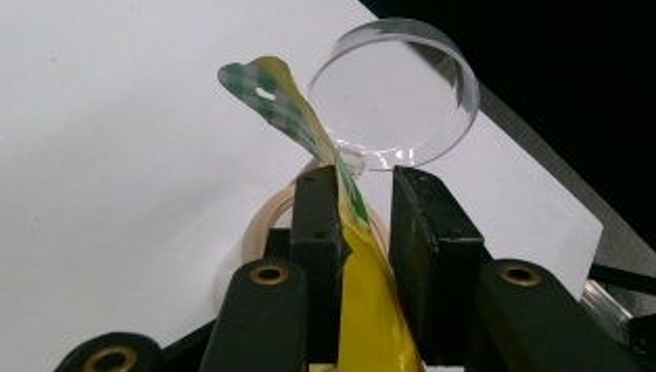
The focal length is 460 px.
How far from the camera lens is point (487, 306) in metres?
0.07

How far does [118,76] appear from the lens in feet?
1.07

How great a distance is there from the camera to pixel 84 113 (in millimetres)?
303

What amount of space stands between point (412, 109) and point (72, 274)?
212 millimetres

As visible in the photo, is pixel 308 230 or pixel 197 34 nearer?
pixel 308 230

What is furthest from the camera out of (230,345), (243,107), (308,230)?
(243,107)

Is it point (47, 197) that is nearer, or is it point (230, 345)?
point (230, 345)

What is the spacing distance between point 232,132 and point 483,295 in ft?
0.96

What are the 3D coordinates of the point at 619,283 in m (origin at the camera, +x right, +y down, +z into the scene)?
(0.830, 0.278, 1.291)

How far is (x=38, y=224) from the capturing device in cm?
26.2

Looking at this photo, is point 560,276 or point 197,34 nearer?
point 197,34

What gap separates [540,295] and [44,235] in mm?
276

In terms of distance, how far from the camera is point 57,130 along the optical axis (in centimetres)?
29.0

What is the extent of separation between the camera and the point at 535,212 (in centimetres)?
43.9

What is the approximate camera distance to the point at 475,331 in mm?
78

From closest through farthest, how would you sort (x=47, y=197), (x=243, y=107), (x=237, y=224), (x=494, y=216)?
(x=47, y=197) < (x=237, y=224) < (x=243, y=107) < (x=494, y=216)

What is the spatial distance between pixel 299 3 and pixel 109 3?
0.554 ft

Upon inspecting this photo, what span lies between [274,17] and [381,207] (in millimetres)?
198

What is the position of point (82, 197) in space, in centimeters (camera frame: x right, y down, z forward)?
(-15.3, 0.7, 27.8)

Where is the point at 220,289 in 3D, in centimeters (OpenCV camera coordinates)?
(-6.9, 6.7, 28.9)

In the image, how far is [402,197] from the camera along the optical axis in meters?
0.10

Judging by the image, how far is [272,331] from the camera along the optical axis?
6.1 centimetres
